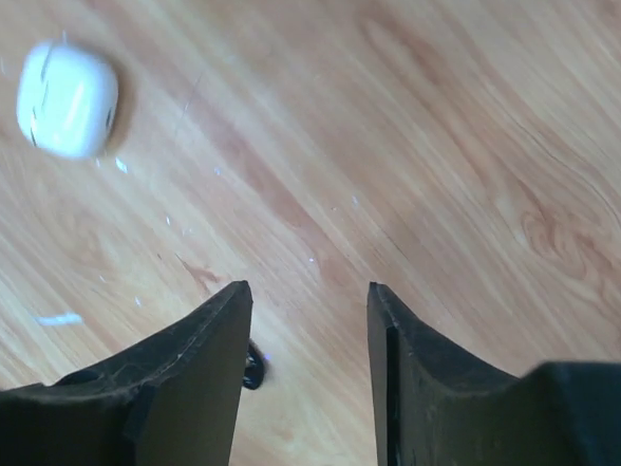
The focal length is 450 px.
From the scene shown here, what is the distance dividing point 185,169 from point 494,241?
168 mm

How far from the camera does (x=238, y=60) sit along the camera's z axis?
0.752 ft

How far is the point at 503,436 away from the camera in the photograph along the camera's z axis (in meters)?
0.04

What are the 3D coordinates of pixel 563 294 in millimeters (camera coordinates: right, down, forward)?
(134, 32, 235)

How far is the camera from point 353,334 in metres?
0.26

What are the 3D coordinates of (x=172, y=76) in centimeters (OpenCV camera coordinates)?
(-7.1, -8.0, 23.5)

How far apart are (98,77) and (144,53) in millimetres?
27

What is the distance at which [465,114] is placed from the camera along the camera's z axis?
0.22m

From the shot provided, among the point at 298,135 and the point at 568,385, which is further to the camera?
the point at 298,135

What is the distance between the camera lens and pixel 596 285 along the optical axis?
0.23 meters

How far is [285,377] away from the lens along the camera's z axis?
0.27m

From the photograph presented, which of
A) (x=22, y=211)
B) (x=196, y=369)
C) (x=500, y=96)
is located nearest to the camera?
(x=196, y=369)

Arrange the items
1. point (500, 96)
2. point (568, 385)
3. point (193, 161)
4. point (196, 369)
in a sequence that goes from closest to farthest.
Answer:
1. point (568, 385)
2. point (196, 369)
3. point (500, 96)
4. point (193, 161)

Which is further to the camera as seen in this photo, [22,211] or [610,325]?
[22,211]

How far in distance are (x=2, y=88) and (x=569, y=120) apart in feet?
0.97

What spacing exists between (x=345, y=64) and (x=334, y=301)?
0.12 metres

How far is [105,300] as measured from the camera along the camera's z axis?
0.27 meters

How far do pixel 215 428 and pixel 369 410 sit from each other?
7.21 inches

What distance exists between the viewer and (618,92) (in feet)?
0.69

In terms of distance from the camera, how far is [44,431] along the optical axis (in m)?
0.05

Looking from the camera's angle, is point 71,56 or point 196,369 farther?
point 71,56

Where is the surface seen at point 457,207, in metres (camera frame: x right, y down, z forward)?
(0.076, -0.013, 0.232)
